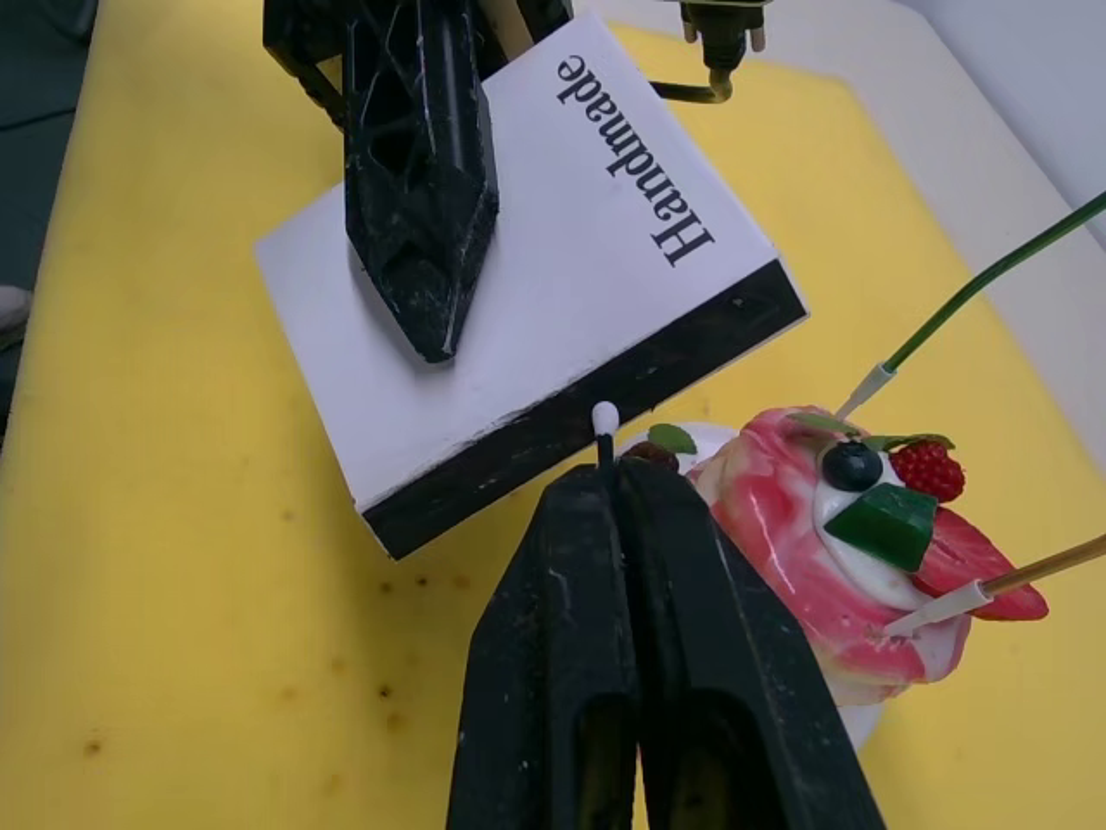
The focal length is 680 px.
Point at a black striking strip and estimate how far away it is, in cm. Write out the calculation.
Position in the image: (754, 310)
Edge pixels: (377, 535), (791, 287)
Size in pixels = √((791 − 377)² + (535 − 287)²) = 483 px
Actual size ≈ 8.4 cm
Depth = focal length × actual size ÷ size in pixels = 680 × 8.4 ÷ 483 = 11.8 cm
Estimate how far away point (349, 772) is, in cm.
16.7
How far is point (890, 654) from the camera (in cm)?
17.0
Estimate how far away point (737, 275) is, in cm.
11.3
